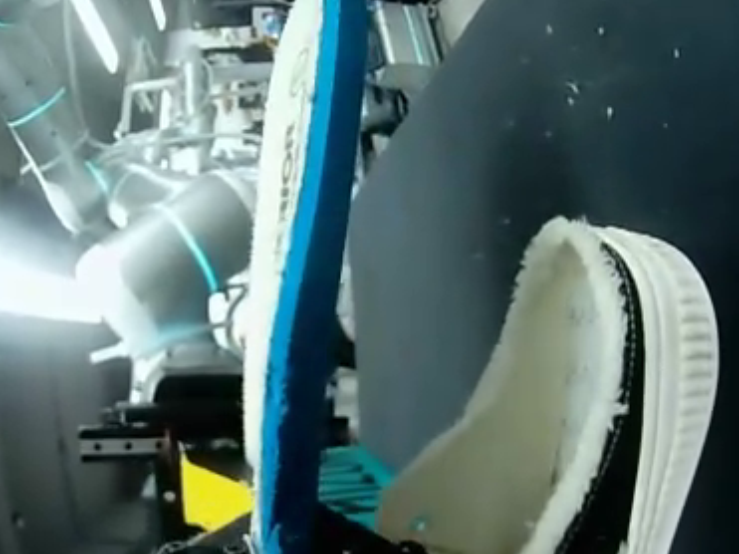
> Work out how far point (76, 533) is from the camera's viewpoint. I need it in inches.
119.3 in or so.
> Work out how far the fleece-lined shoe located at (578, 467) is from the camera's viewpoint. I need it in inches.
3.8 in or so.
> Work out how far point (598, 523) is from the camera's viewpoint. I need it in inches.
3.7 in or so.
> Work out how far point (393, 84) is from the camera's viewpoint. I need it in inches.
74.0 in or so.
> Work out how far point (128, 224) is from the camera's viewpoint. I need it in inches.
12.7 in or so.
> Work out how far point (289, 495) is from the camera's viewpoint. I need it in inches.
2.6 in or so.
